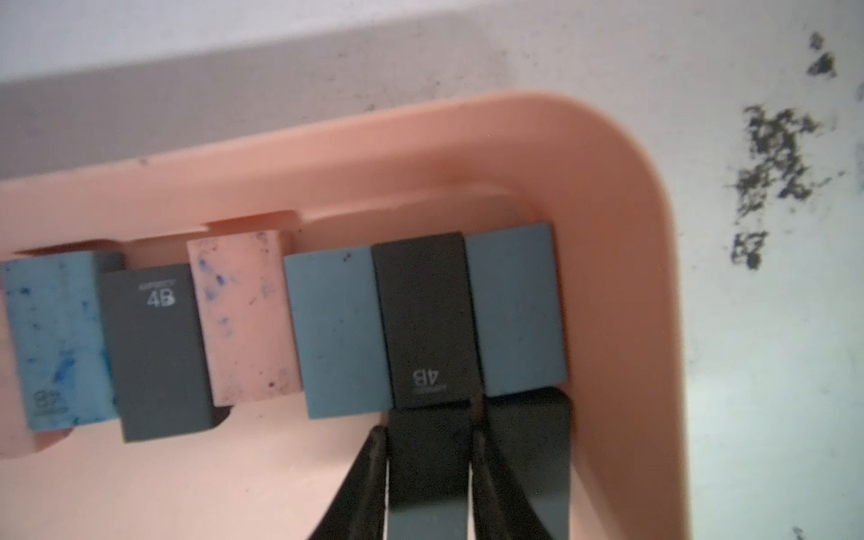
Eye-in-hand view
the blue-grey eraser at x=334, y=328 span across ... 2.4 cm.
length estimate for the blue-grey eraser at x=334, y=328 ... 4.4 cm.
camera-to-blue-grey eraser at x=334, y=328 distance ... 8.4 cm.
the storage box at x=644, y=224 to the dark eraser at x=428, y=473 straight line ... 8.1 cm.
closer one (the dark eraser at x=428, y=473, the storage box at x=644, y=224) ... The storage box.
